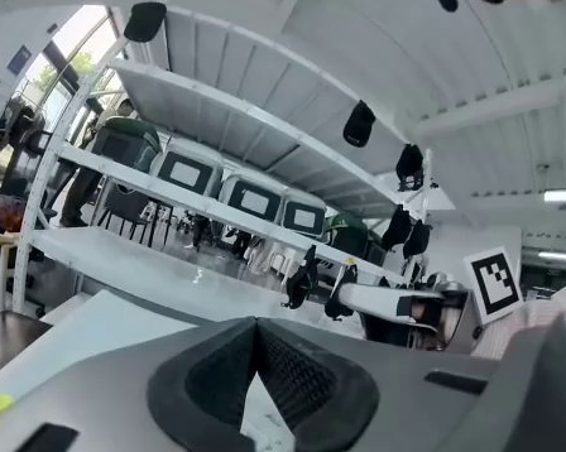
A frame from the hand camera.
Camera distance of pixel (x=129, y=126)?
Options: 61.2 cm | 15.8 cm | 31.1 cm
61.2 cm
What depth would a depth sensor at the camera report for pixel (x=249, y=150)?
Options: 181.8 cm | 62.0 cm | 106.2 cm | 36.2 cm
106.2 cm
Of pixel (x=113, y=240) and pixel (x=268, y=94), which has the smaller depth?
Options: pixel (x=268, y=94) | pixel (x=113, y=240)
pixel (x=113, y=240)
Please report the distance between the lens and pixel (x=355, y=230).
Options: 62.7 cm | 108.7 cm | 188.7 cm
108.7 cm
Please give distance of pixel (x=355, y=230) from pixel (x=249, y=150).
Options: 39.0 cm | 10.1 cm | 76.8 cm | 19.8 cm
76.8 cm
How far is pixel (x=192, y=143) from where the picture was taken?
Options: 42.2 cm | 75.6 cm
75.6 cm
